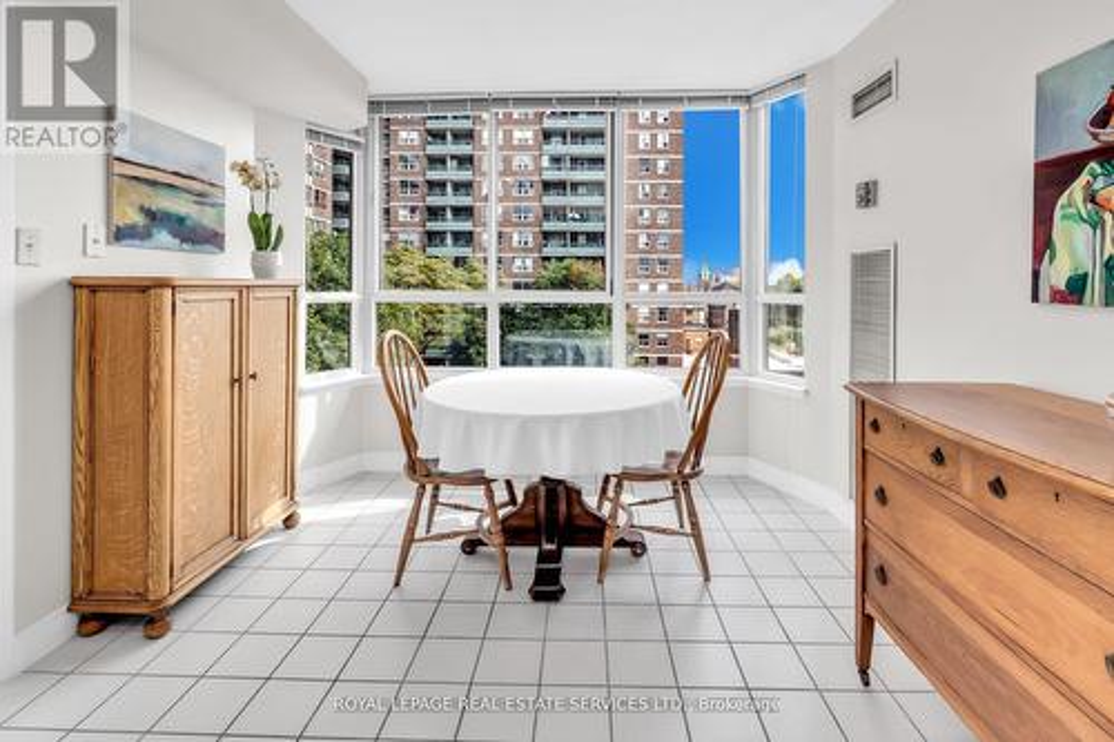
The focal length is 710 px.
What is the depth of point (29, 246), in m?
2.176
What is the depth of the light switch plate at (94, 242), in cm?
247.9
